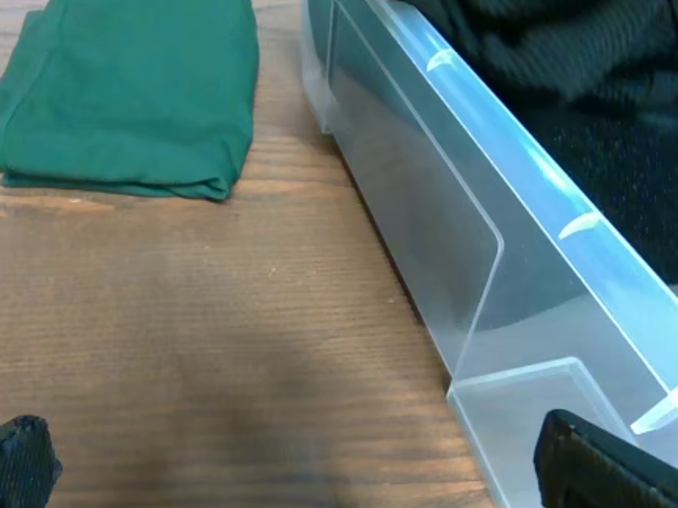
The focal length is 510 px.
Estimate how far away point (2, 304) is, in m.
0.255
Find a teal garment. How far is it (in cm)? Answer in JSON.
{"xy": [116, 110], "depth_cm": 31.6}
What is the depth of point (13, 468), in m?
0.082
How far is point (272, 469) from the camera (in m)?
0.210
